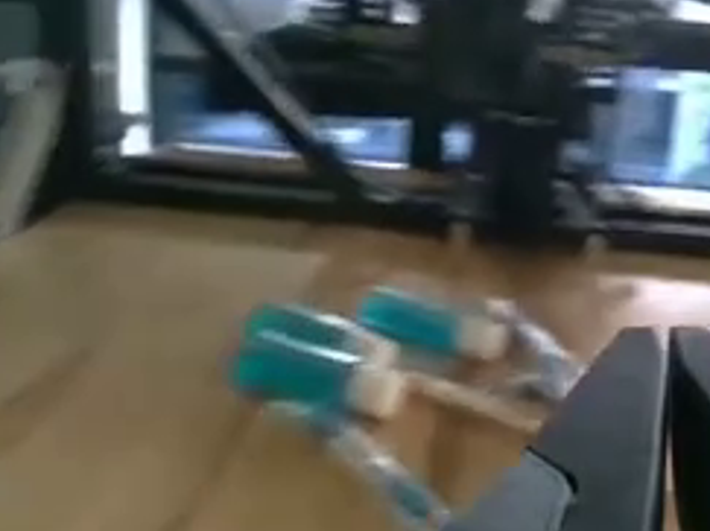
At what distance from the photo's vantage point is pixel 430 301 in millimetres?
643

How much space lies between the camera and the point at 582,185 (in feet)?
2.541

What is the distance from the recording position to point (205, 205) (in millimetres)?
804

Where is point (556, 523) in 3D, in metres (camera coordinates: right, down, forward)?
(0.013, 0.017, 0.063)

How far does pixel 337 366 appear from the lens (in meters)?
0.511

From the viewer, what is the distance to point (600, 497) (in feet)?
0.215

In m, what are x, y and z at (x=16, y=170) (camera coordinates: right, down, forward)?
(-0.237, -0.071, 0.755)

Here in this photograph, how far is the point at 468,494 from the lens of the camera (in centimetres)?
43.7

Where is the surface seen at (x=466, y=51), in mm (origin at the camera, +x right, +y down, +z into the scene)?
(69, -134, 584)

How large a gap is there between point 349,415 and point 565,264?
27.8cm

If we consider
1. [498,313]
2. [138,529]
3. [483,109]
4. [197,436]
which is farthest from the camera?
[483,109]

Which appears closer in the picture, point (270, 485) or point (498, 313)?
point (270, 485)

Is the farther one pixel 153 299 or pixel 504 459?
pixel 153 299

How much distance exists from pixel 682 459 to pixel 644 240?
2.246ft

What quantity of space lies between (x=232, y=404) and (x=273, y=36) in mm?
657

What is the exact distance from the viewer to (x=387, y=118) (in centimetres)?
110.7

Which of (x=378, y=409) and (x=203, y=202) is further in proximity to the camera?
(x=203, y=202)

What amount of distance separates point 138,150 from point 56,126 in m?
0.092

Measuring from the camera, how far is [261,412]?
507 mm

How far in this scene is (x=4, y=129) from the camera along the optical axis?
0.759 meters

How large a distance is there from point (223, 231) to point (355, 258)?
109mm

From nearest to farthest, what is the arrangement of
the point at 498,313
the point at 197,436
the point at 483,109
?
the point at 197,436 < the point at 498,313 < the point at 483,109

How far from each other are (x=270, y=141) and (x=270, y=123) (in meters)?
0.127
